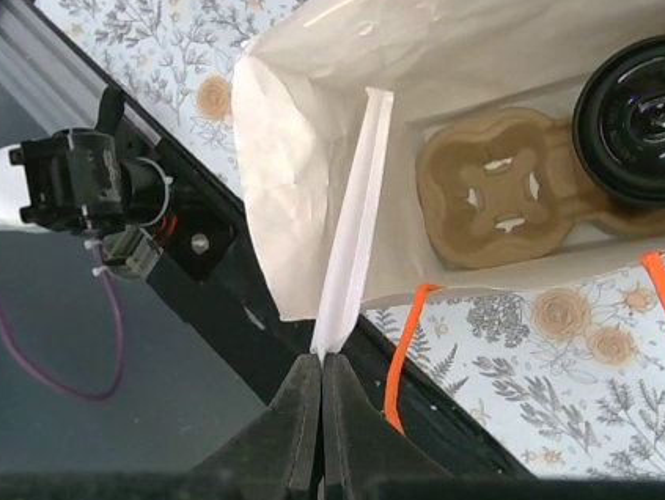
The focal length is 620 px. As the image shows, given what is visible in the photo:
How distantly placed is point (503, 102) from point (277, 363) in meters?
0.30

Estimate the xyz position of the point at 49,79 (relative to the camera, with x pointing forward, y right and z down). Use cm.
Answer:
(67.5, -30.6, -18.4)

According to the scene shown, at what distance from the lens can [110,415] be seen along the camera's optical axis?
0.66m

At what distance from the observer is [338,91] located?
1.027 feet

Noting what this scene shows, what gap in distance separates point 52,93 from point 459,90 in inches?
18.59

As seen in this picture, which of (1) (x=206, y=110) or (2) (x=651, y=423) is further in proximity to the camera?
(1) (x=206, y=110)

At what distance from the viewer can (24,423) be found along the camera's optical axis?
716 millimetres

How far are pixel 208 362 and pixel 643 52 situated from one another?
17.59 inches

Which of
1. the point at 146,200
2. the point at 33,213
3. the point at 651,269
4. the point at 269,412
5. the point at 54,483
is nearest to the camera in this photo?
the point at 54,483

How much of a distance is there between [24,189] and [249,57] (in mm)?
303

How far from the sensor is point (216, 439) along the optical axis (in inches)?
23.53

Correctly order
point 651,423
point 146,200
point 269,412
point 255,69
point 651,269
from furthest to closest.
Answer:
point 146,200 → point 651,423 → point 255,69 → point 651,269 → point 269,412

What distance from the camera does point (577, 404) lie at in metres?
0.46

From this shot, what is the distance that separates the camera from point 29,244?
697 mm

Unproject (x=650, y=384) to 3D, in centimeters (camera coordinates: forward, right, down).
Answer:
(43.4, 22.7, 9.6)

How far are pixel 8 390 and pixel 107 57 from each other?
0.41m

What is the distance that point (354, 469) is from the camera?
8.0cm

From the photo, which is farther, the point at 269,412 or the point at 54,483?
the point at 269,412

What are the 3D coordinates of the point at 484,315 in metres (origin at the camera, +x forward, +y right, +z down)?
(0.483, 0.119, 0.051)

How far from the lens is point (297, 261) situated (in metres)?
0.26

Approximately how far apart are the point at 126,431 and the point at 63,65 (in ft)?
1.30

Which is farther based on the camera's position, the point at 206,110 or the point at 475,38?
the point at 206,110

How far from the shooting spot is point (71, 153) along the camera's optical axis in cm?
48.1
